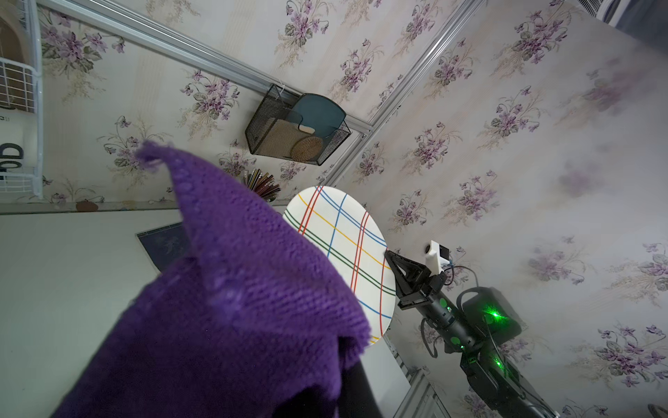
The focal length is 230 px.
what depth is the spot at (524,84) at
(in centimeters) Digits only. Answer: 64.5
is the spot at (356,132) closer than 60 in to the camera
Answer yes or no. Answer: yes
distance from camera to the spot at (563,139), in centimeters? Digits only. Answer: 60.1
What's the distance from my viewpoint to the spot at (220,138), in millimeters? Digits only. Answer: 606
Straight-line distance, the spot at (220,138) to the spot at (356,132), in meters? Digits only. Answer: 0.486
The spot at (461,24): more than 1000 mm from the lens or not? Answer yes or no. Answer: no
